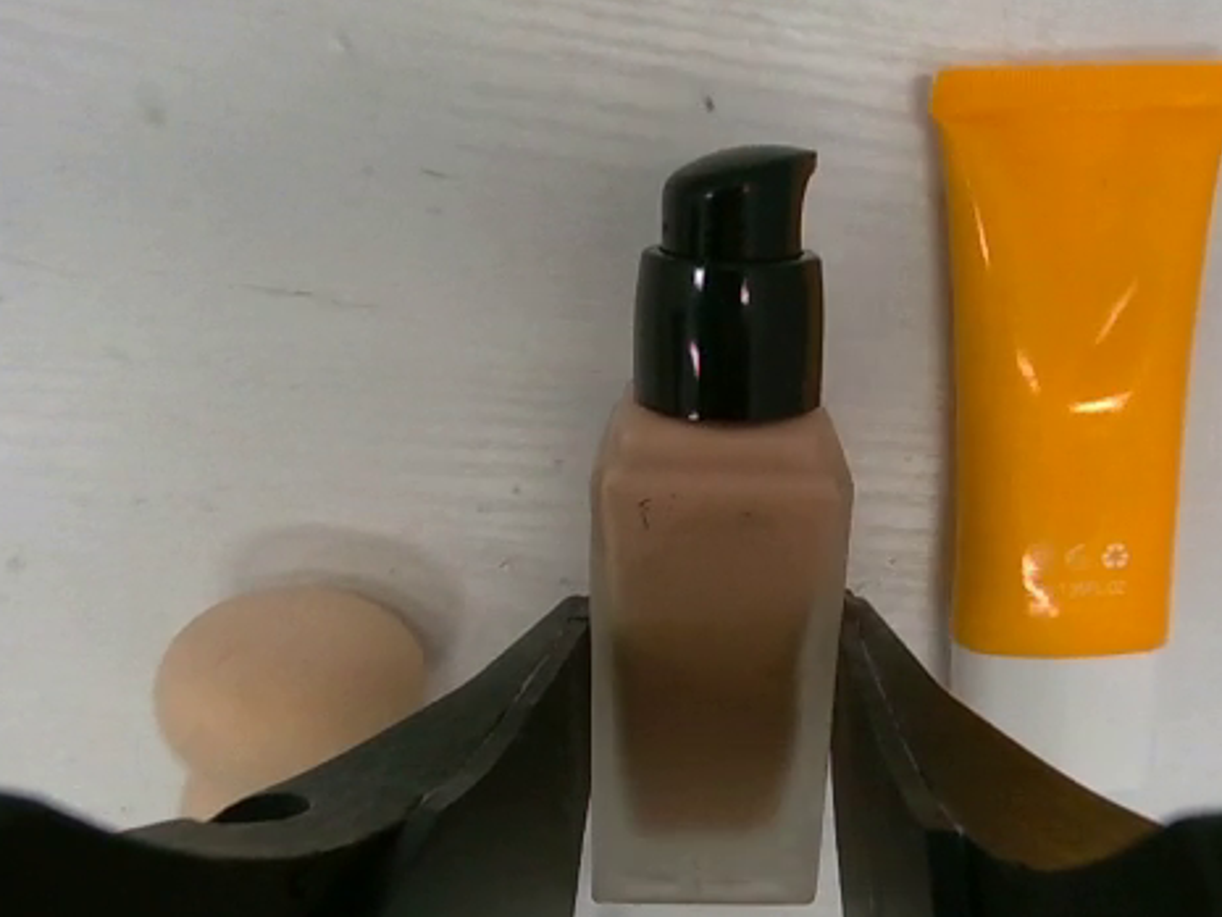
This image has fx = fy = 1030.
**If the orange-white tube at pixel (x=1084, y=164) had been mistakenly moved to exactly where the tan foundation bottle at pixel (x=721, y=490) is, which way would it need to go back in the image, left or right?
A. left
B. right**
B. right

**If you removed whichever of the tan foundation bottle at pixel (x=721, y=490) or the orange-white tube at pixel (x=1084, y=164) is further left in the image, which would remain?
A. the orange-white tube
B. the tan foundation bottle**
A. the orange-white tube

